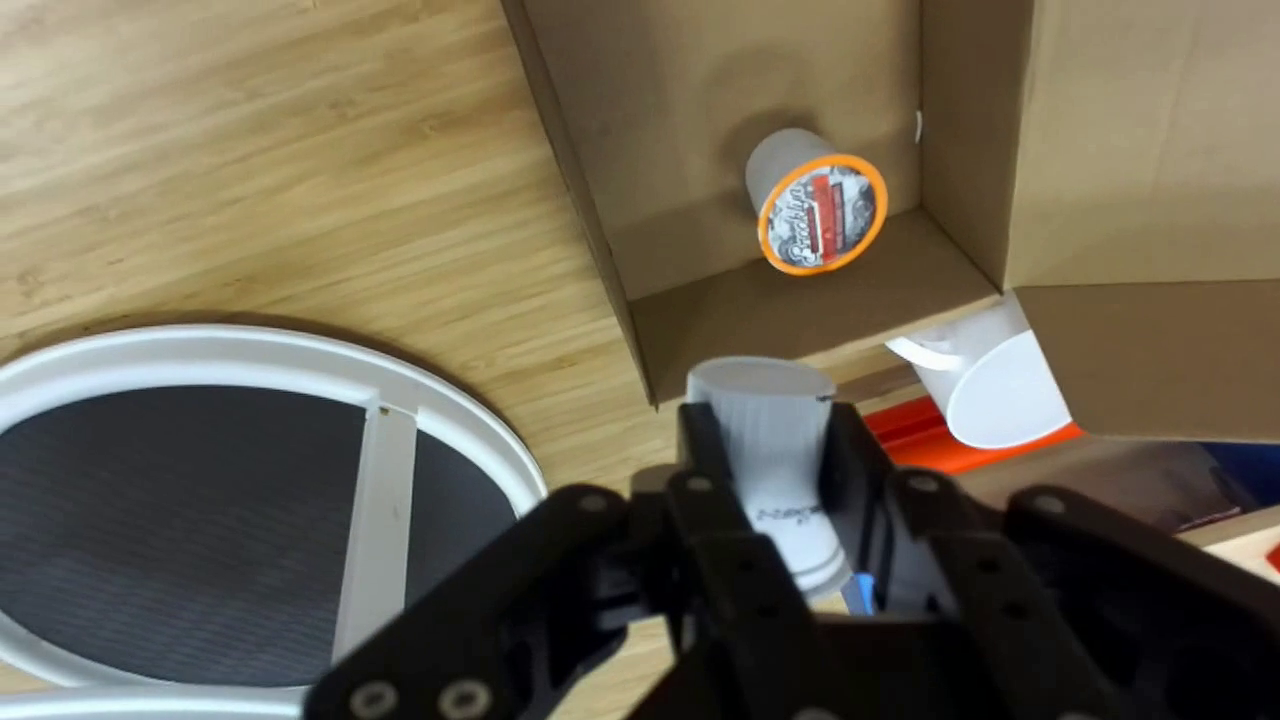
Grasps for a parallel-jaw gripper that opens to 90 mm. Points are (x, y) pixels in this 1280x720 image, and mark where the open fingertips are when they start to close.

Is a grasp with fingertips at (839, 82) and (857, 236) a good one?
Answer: No

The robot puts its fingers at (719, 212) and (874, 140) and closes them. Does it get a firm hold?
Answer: Yes

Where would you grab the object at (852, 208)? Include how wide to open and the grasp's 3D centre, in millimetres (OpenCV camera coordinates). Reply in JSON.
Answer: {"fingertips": [[724, 237], [875, 125]], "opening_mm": 73, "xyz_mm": [65, -74, 302]}

